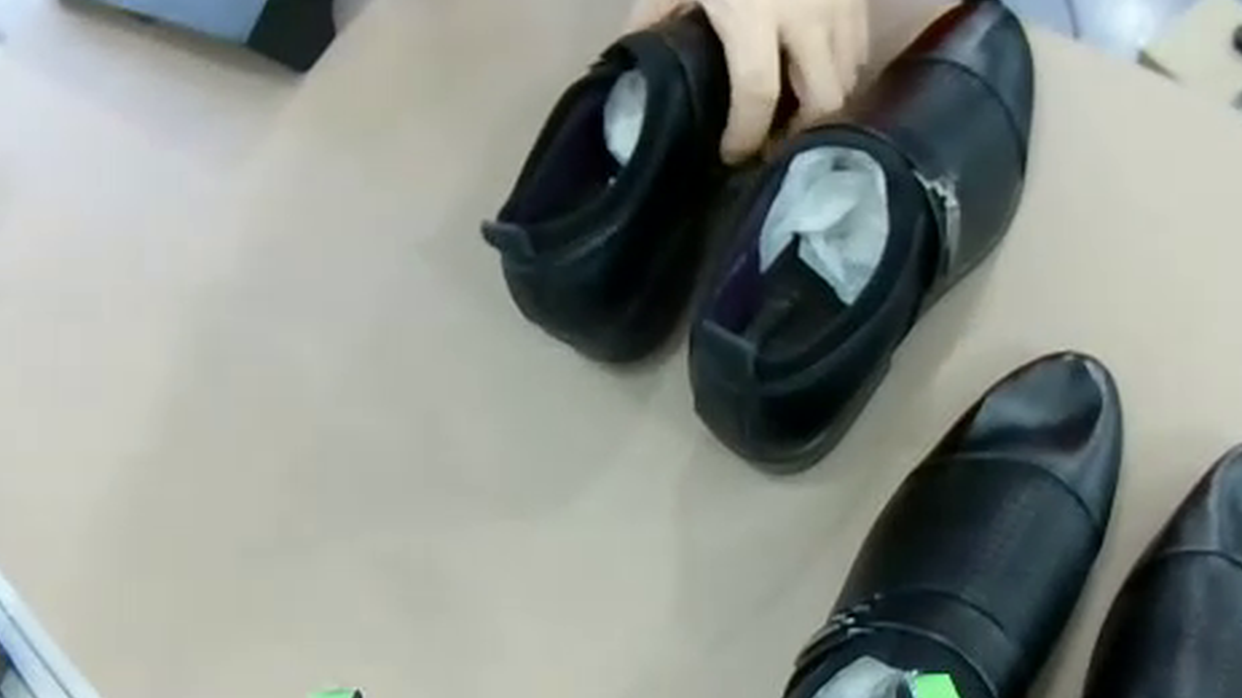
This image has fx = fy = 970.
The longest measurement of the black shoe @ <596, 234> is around 15 centimeters.
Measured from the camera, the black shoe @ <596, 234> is 39 centimeters away.
